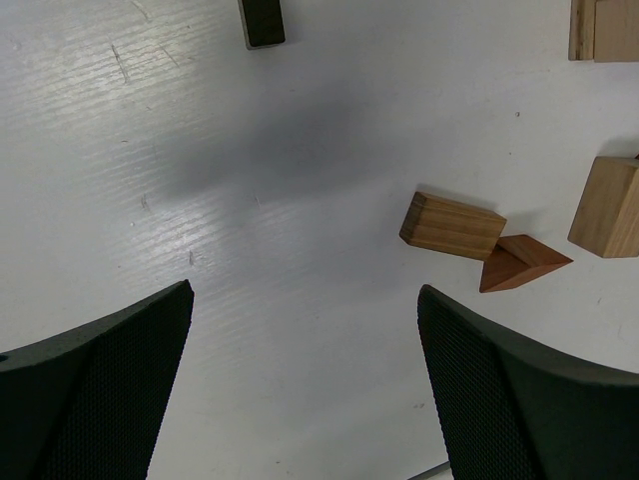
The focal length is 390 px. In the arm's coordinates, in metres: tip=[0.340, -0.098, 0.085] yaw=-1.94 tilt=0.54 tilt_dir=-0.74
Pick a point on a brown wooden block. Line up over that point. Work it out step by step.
Brown wooden block: pixel (604, 229)
Where the gripper would land: (279, 222)
Error right in the picture ≈ 0.205 m
Error up in the picture ≈ -0.012 m
Picture right, in the arm's axes = (cos(yaw), sin(yaw)) = (cos(-1.94), sin(-1.94)) = (-0.361, -0.933)
Picture up, in the arm's axes = (-sin(yaw), cos(yaw)) = (0.933, -0.361)
Move = error right × picture right + error up × picture up = 0.205 × (-0.361, -0.933) + (-0.012) × (0.933, -0.361) = (-0.085, -0.187) m
New position = tip + move = (0.340, -0.098) + (-0.085, -0.187) = (0.255, -0.285) m
Distance to move = √((-0.085)² + (-0.187)²) = 0.205 m
Lined up already (within 0.02 m)? 0.205 ≥ 0.02, so no
